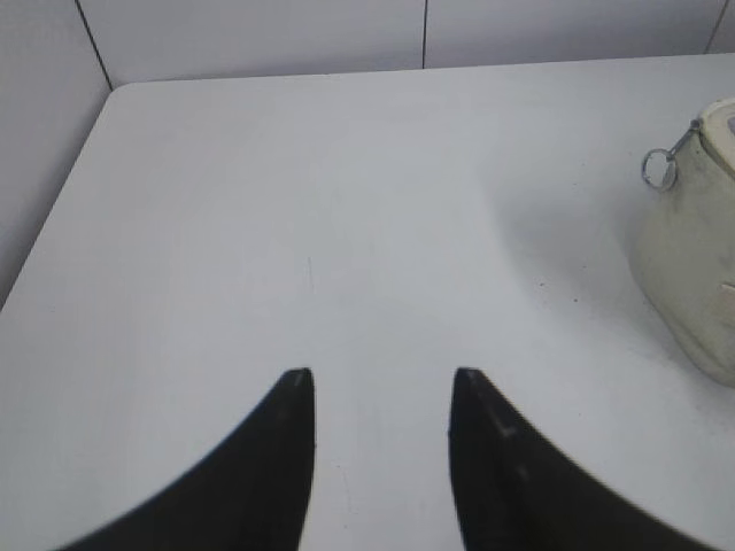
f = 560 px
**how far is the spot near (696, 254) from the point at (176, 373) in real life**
36.4 cm

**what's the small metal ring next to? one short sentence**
The ring is next to the rounded beige object, at its upper left side.

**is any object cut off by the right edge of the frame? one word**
Yes

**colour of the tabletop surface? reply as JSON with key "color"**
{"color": "white"}

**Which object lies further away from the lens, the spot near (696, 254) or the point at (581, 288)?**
the point at (581, 288)

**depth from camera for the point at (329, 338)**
42.7 cm

